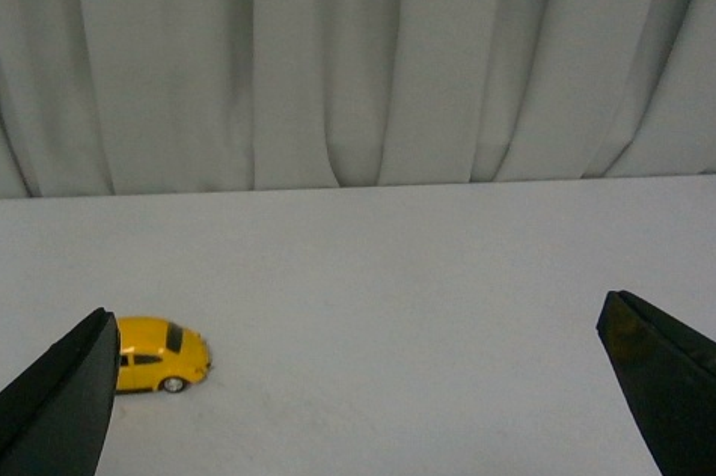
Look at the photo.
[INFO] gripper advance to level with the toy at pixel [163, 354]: 19.3 cm
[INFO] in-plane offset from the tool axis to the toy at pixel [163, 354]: 8.5 cm left, then 21.3 cm down
